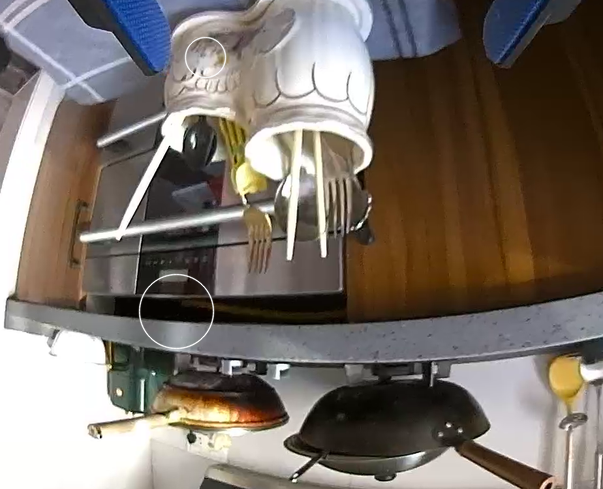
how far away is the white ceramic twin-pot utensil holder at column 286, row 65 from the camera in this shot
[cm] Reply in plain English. In camera coordinates, the white ceramic twin-pot utensil holder at column 286, row 65 has a depth of 23.8 centimetres.
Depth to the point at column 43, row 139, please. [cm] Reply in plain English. The point at column 43, row 139 has a depth from the camera of 109.3 centimetres.
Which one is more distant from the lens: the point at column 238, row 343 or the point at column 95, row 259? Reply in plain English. Comparing the point at column 95, row 259 and the point at column 238, row 343, the more distant object is the point at column 95, row 259.
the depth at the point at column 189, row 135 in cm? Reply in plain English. The point at column 189, row 135 sits 32.7 centimetres from the camera.
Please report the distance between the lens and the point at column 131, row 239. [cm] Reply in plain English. The point at column 131, row 239 has a depth from the camera of 71.9 centimetres.
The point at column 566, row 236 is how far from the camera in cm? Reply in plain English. Measured from the camera, the point at column 566, row 236 is 36.0 centimetres away.
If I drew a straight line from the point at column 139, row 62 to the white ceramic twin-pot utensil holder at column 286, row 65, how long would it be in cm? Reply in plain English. The distance from the point at column 139, row 62 to the white ceramic twin-pot utensil holder at column 286, row 65 is 15.8 centimetres.
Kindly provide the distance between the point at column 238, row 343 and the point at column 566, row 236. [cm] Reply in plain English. Going straight from the point at column 238, row 343 to the point at column 566, row 236 covers 41.0 centimetres.
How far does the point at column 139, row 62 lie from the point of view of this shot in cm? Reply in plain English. The point at column 139, row 62 sits 9.8 centimetres from the camera.
